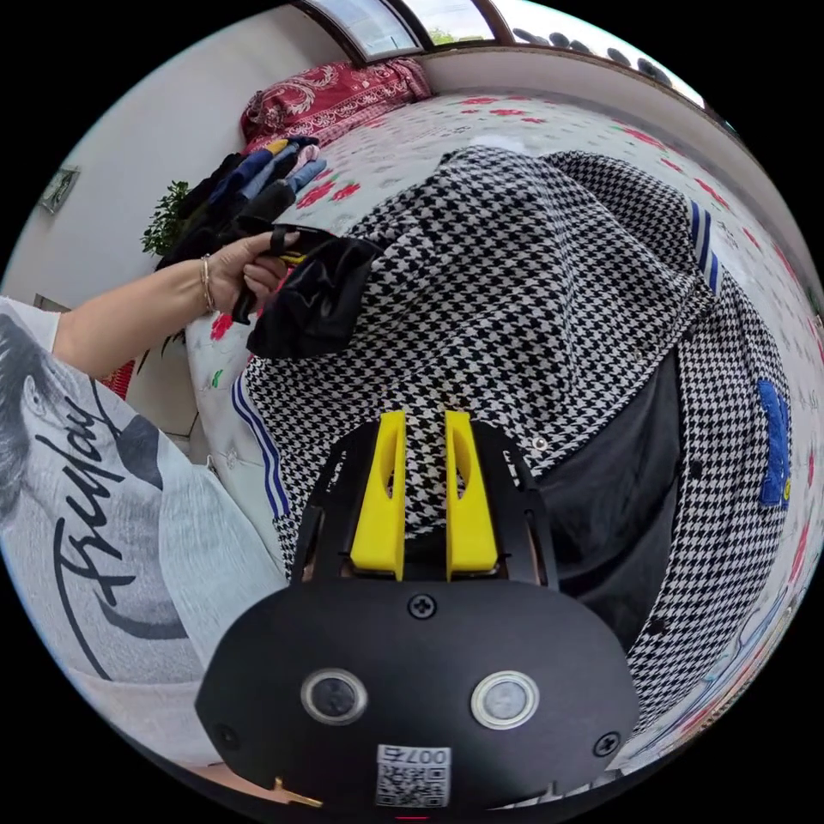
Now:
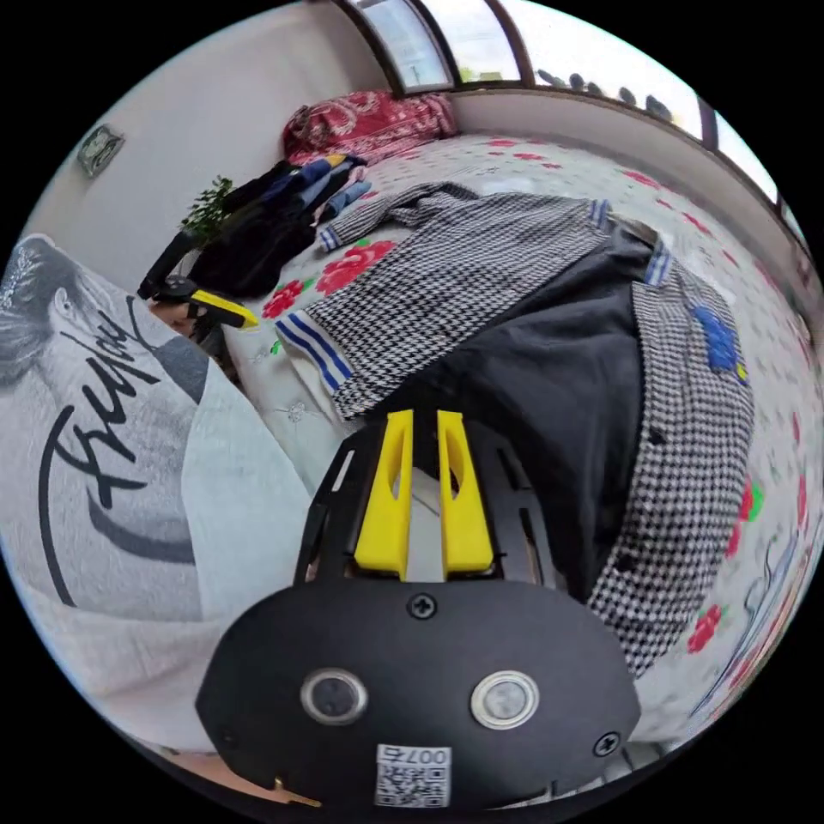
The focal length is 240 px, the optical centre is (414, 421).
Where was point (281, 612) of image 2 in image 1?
on the gripper
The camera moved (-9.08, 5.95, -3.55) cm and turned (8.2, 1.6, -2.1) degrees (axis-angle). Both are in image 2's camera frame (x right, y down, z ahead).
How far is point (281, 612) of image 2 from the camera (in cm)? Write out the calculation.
In image 1: it moves with the camera, so can't triangulate
Estimated depth ≈ 4.0 cm
